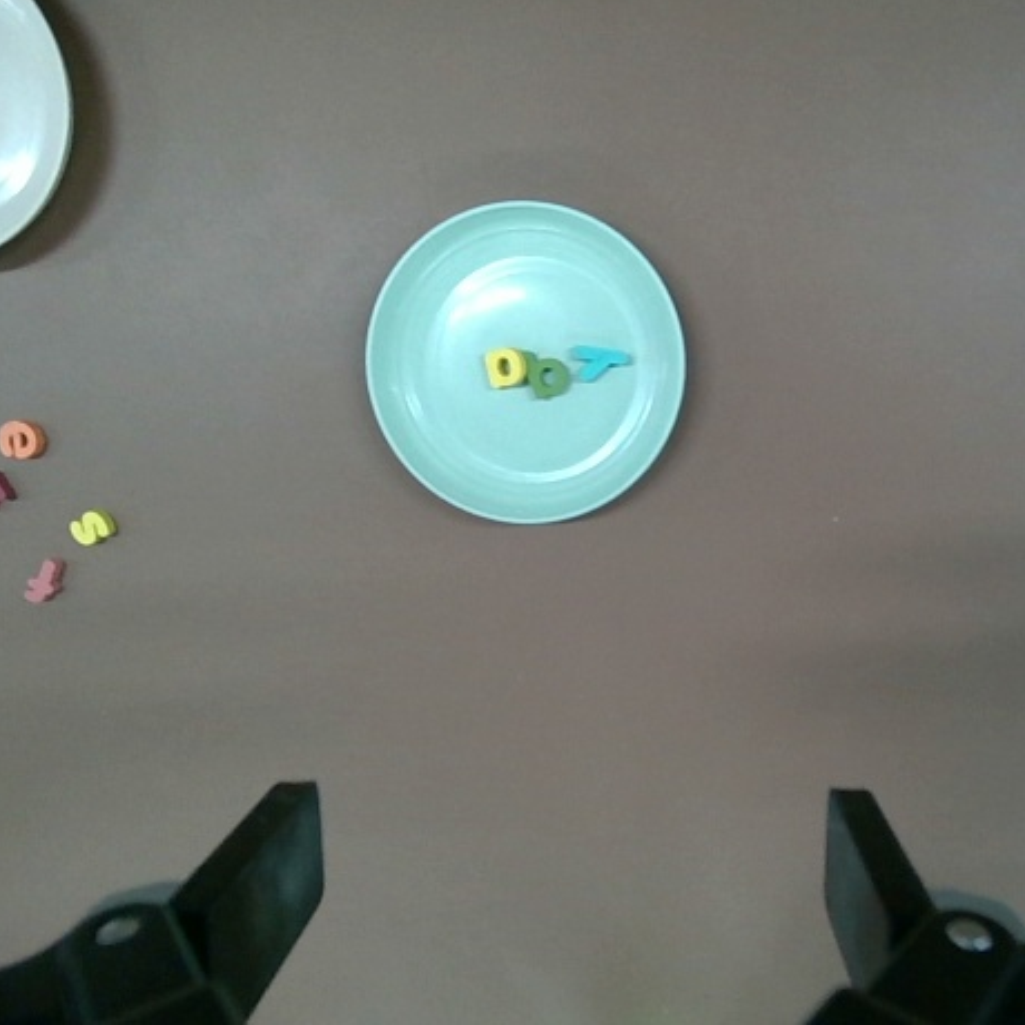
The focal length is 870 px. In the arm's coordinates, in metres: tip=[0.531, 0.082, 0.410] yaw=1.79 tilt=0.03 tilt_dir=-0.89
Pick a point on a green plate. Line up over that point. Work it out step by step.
Green plate: at (524, 266)
Where the gripper would land: (635, 501)
Offset right in the picture ≈ -0.069 m
Offset up in the picture ≈ 0.153 m
Picture right, in the arm's axes = (cos(yaw), sin(yaw)) = (cos(1.79), sin(1.79)) = (-0.217, 0.976)
Picture up, in the arm's axes = (-sin(yaw), cos(yaw)) = (-0.976, -0.217)
Move = offset right × picture right + offset up × picture up = -0.069 × (-0.217, 0.976) + 0.153 × (-0.976, -0.217) = (-0.134, -0.101) m
Target = tip + move = (0.531, 0.082) + (-0.134, -0.101) = (0.397, -0.019) m
Distance to move = √((-0.134)² + (-0.101)²) = 0.168 m
Lined up before the move (within 0.02 m)? 0.168 ≥ 0.02, so no
